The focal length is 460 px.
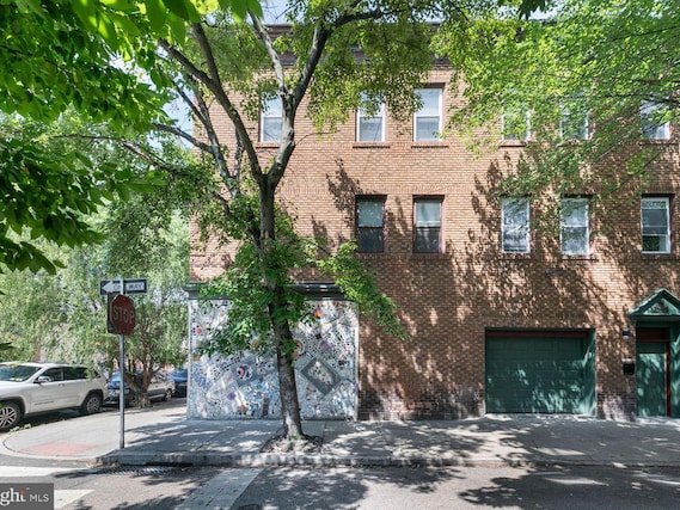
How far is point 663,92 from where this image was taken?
345 inches

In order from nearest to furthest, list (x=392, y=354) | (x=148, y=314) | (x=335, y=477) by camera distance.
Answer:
(x=335, y=477)
(x=392, y=354)
(x=148, y=314)

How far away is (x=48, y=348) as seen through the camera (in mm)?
13900

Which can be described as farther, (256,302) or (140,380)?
(140,380)

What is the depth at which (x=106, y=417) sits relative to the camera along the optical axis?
12.6 m

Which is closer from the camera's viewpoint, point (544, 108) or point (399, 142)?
point (544, 108)

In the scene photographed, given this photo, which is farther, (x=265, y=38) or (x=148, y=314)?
(x=148, y=314)

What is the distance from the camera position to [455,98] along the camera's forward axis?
11.8 m

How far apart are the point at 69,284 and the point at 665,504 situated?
48.3 ft

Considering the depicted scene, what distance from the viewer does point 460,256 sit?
447 inches

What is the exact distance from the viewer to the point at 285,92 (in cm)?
821

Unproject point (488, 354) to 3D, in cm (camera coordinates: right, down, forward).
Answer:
(375, 251, 1140)

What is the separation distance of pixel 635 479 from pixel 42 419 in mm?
14072

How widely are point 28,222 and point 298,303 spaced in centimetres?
586

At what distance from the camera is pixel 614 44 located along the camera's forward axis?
26.1ft

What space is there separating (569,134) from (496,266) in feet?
11.4

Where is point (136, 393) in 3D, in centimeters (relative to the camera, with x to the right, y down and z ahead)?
(-670, 458, 1527)

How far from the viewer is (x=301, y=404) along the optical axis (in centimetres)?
1106

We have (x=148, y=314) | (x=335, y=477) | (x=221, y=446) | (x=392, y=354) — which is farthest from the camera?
(x=148, y=314)

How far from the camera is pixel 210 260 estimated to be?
1176cm

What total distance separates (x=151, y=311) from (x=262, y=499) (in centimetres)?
1003

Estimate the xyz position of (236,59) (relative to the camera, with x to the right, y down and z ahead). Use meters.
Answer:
(-2.10, -3.97, 9.29)

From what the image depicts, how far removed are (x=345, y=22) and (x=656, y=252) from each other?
31.1ft
